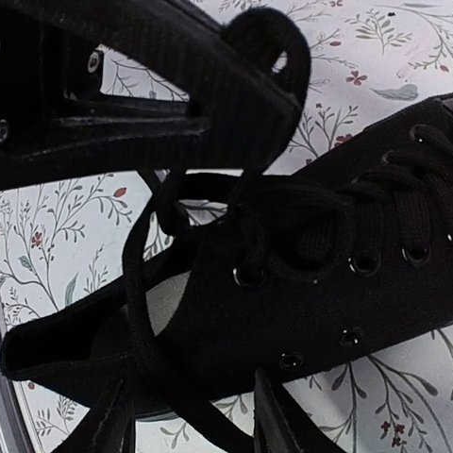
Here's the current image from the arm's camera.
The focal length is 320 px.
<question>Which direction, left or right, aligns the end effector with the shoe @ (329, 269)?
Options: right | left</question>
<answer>right</answer>
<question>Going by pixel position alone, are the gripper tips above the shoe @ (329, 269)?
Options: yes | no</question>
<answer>no</answer>
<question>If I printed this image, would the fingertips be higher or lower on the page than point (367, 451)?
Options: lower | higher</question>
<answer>higher</answer>
